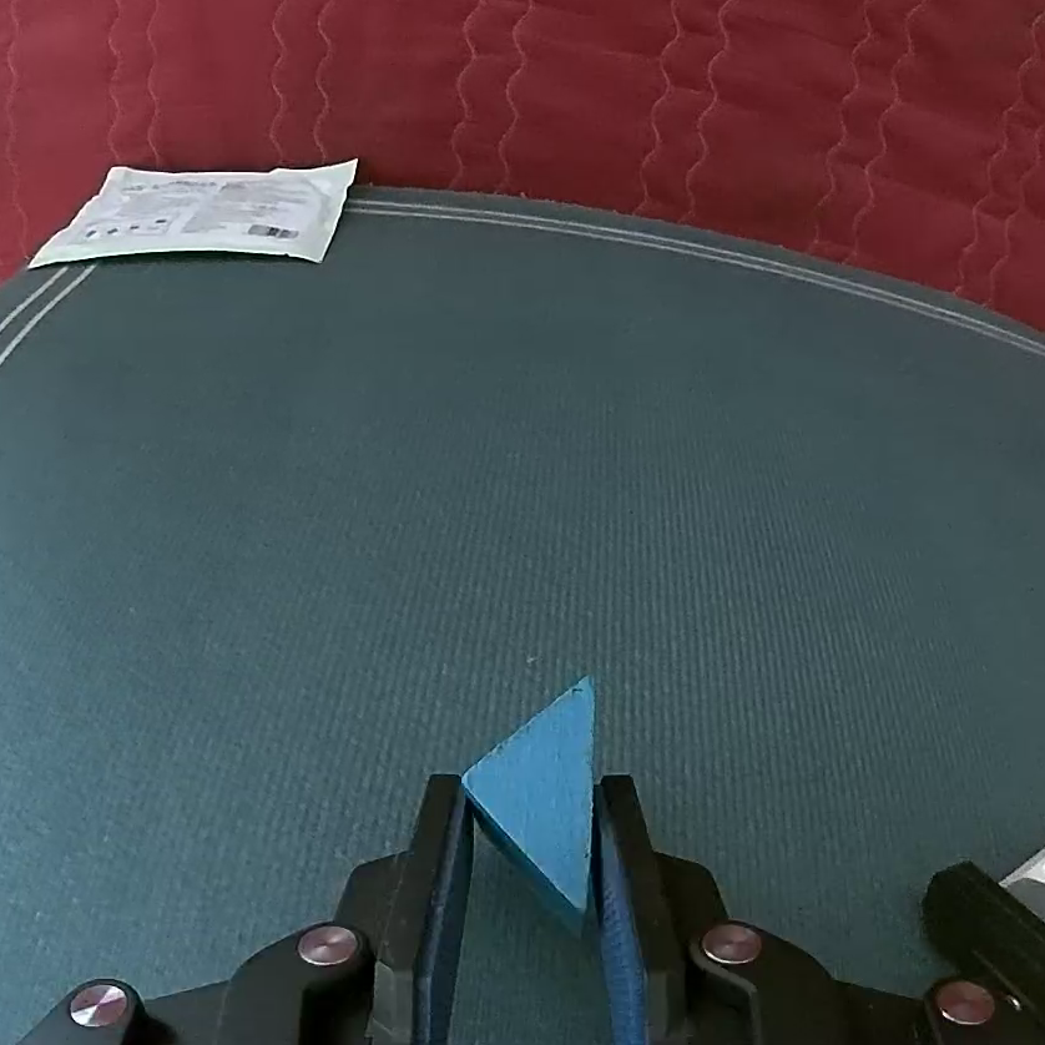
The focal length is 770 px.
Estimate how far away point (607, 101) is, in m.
0.328
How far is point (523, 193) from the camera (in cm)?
36.3
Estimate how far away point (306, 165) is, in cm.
34.7
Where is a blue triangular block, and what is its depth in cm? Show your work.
Location: (541, 803)
Edge pixels: (464, 794), (594, 800)
Size in the image = sqrt((594 - 464)^2 + (800 - 794)^2) = 130 px
Real size ≈ 1.9 cm
Depth = focal length * real size / size in the image = 770 * 1.9 / 130 = 11.3 cm
